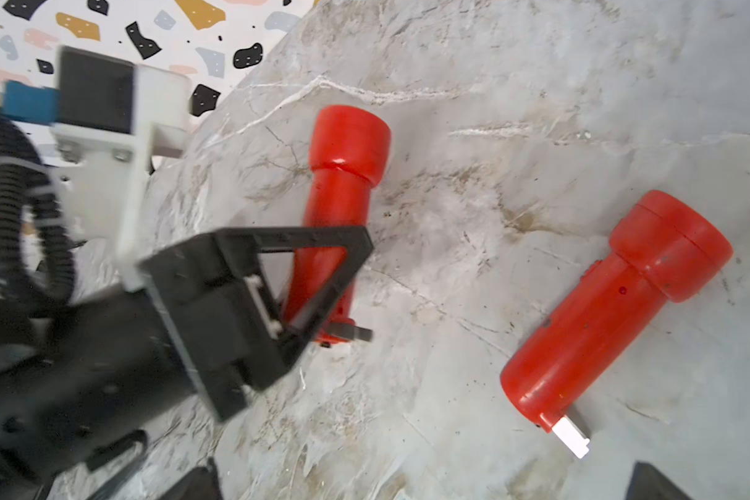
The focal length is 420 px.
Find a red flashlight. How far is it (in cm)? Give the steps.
Location: (671, 249)
Opposite edges: (535, 423), (693, 210)
Size in the image = sqrt((693 - 535)^2 + (423 - 210)^2) = 265 px
True size ≈ 11.7 cm
Distance from the camera = focal length * true size / size in the image = 420 * 11.7 / 265 = 18.5 cm
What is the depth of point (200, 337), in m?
0.15
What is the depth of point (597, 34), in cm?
27.6
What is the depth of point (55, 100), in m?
0.16
